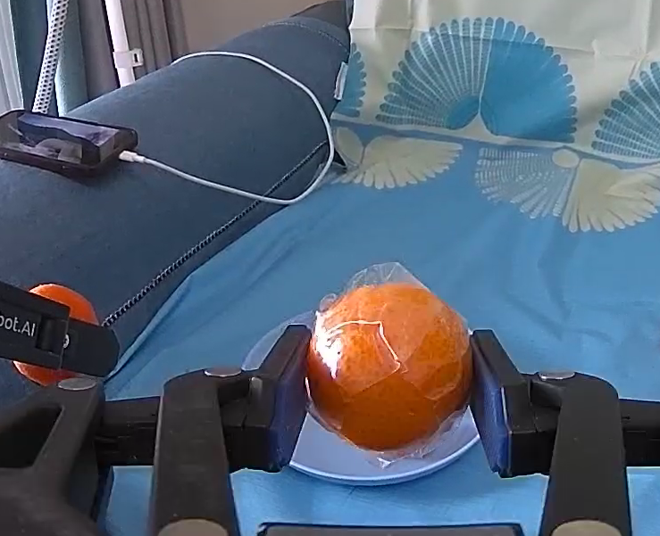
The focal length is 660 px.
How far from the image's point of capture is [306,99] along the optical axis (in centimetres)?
80.5

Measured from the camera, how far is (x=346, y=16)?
98.2cm

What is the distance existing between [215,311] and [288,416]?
20.71 inches

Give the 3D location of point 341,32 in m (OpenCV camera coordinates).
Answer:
(0.014, -0.337, 0.921)

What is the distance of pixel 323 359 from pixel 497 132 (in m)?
0.770

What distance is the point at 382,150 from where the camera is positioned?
2.859 ft

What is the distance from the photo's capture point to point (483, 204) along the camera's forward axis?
29.34 inches

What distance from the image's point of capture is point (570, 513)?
0.211 feet

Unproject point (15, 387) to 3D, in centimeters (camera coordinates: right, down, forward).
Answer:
(-23.8, 9.5, 46.2)

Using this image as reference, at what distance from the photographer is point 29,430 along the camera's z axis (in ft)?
0.277

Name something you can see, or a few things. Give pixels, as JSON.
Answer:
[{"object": "plate", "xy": [453, 452]}]

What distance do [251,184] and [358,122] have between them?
0.736 ft

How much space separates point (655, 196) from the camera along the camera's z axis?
70.6cm

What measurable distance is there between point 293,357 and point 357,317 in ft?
0.047

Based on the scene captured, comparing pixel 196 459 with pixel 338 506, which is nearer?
pixel 196 459

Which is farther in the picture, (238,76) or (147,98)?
(238,76)

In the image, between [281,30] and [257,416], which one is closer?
[257,416]

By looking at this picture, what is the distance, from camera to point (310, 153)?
0.834 m
